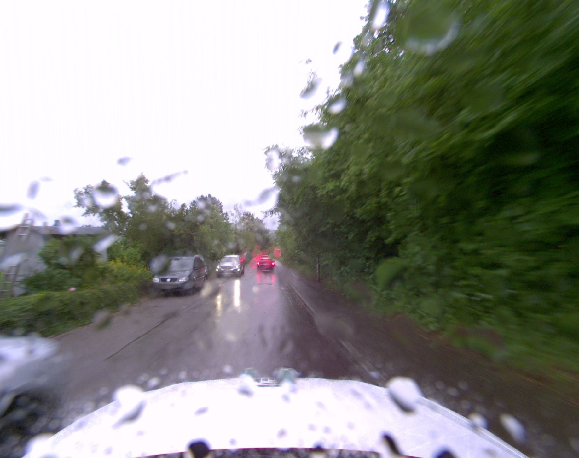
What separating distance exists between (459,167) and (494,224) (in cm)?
99

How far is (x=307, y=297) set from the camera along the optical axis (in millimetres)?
10693

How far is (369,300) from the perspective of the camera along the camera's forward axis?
8528 mm

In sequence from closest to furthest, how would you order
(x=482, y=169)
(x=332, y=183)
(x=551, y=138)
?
(x=551, y=138), (x=482, y=169), (x=332, y=183)

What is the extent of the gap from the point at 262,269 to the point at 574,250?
85.9 feet

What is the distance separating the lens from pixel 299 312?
863 cm

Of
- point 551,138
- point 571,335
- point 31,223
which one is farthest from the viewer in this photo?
point 31,223

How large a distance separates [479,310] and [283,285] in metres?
12.5

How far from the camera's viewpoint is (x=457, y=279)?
4.96 metres

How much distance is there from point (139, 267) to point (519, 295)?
44.7ft

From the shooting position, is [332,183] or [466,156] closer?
[466,156]

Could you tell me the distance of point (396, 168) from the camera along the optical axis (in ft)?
18.0

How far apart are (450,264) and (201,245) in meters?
18.5

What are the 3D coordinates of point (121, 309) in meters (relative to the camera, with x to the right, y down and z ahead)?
(-5.34, 2.51, 9.05)

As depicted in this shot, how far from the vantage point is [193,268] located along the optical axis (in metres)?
13.7

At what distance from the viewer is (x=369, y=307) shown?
310 inches

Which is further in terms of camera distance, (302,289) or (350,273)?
(302,289)

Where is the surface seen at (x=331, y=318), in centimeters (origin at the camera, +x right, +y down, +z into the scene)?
(93, 202, 694)

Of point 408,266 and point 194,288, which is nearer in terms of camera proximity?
point 408,266

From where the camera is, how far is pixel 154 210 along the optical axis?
56.4ft

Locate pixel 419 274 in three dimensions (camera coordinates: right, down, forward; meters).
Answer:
(2.56, 0.91, 6.26)

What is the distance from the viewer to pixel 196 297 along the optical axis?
11678 mm

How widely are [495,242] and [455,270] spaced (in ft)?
2.29
